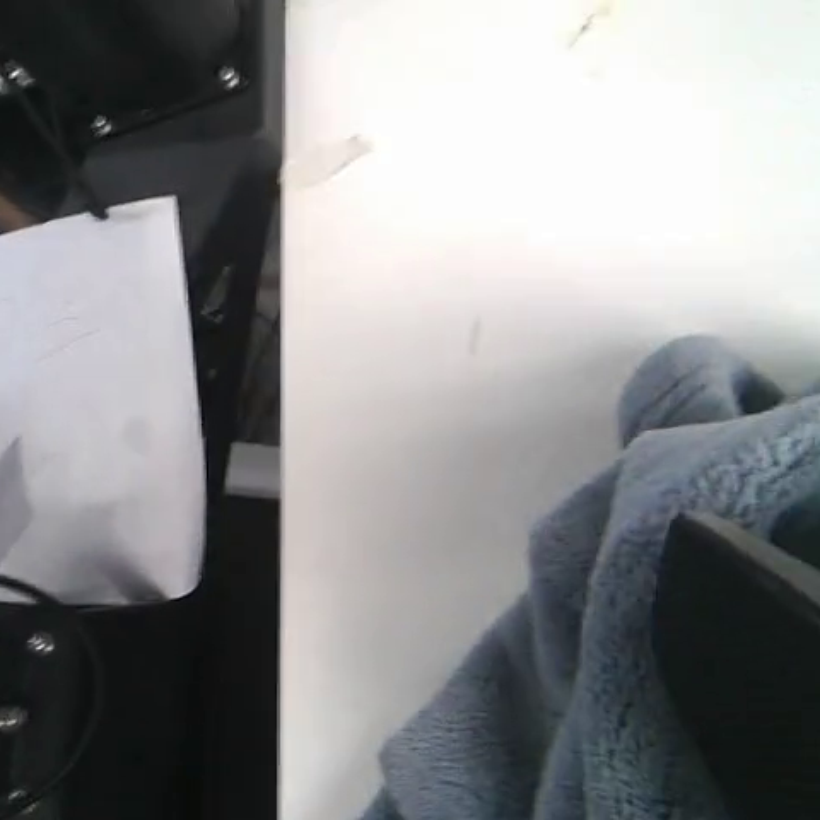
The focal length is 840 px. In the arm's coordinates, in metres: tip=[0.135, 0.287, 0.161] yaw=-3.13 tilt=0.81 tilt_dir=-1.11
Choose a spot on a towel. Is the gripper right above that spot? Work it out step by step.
Towel: pixel (650, 600)
Spot straight below the gripper: (529, 659)
Error right in the image ~ 0.043 m
Error up in the image ~ 0.003 m
Image right, in the arm's axes = (cos(yaw), sin(yaw)) = (cos(-3.13), sin(-3.13)) = (-1.000, -0.012)
Image up, in the arm's axes = (-sin(yaw), cos(yaw)) = (0.012, -1.000)
Move = error right * image right + error up * image up = 0.043 * (-1.000, -0.012) + 0.003 * (0.012, -1.000) = (-0.043, -0.004) m
New position = tip + move = (0.135, 0.287) + (-0.043, -0.004) = (0.092, 0.283) m
Length of the move = sqrt((-0.043)**2 + (-0.004)**2) = 0.043 m
Lined up (within 0.02 m)? 0.043 >= 0.02, so no
